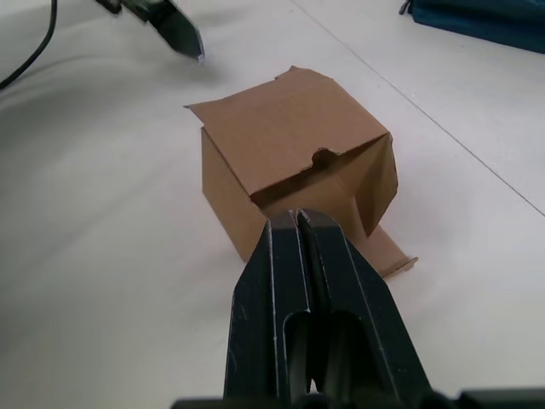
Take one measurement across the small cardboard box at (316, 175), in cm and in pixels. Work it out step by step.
True size ≈ 13.0 cm
Endpoints: (206, 197), (393, 161)
Apparent size = √((393 − 206)² + (197 − 161)²) = 190 px
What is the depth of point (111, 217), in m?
0.242
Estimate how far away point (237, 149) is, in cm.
19.6
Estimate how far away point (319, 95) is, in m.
0.227
